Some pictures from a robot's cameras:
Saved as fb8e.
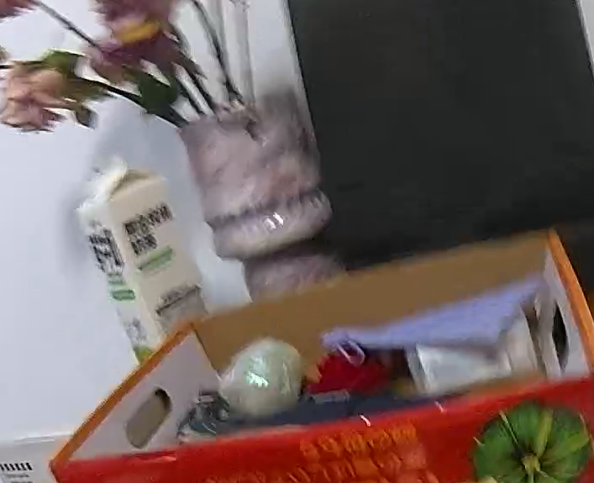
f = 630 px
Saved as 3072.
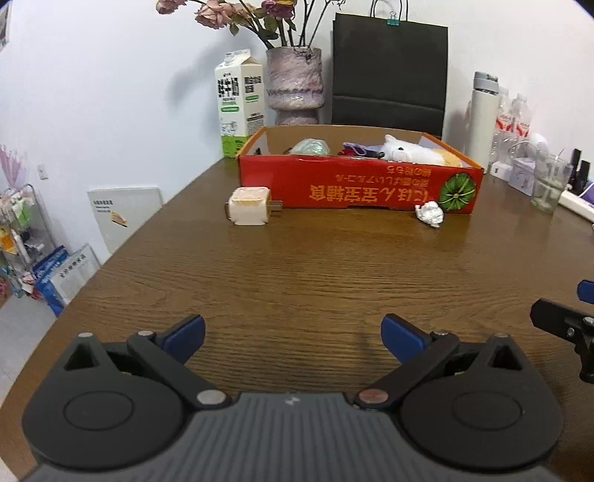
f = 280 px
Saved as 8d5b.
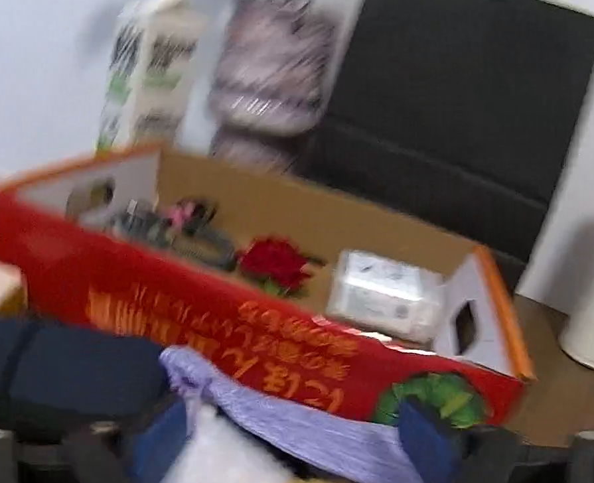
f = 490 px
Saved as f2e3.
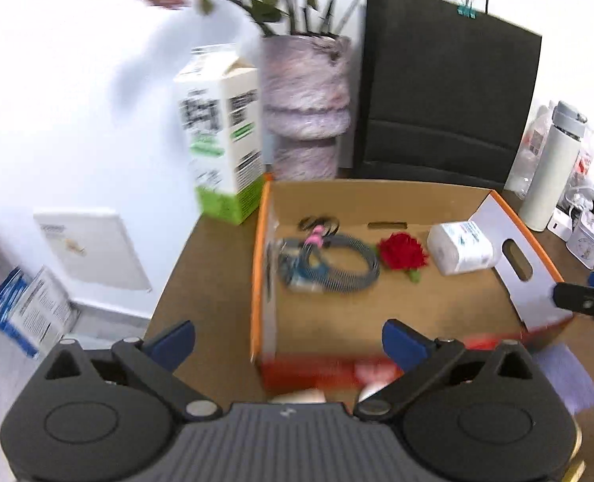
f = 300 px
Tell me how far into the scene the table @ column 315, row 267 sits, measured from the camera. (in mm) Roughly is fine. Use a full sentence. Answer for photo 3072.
The distance between the lens and the table @ column 315, row 267 is 251mm.
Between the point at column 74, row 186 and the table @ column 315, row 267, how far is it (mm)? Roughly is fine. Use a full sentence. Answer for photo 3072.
Measured point to point, the table @ column 315, row 267 and the point at column 74, row 186 are 1220mm apart.
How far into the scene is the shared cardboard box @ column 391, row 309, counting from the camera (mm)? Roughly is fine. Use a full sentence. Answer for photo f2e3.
The distance from the camera to the shared cardboard box @ column 391, row 309 is 288mm.
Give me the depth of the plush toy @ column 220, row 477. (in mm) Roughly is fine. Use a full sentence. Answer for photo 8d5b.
The distance between the lens and the plush toy @ column 220, row 477 is 149mm.
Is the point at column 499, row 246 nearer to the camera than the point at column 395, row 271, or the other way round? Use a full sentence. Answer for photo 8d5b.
The nearer to the camera, of the point at column 395, row 271 and the point at column 499, row 246, is the point at column 395, row 271.
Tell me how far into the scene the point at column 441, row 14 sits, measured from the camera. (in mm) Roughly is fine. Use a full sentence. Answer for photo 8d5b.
Measured from the camera, the point at column 441, row 14 is 435mm away.
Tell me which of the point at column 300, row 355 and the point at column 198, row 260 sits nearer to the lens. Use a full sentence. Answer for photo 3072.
Measured from the camera, the closer of the point at column 300, row 355 and the point at column 198, row 260 is the point at column 300, row 355.
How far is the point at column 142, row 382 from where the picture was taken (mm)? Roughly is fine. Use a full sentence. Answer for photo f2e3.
The point at column 142, row 382 sits 64mm from the camera.
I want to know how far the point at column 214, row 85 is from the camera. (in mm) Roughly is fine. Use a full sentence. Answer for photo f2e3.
The point at column 214, row 85 has a depth from the camera of 271mm.
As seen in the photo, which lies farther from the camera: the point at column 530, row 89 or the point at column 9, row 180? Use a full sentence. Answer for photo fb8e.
Of the point at column 530, row 89 and the point at column 9, row 180, the camera is farther from the point at column 9, row 180.
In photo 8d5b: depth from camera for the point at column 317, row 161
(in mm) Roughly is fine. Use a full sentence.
The camera sees the point at column 317, row 161 at a depth of 506mm.
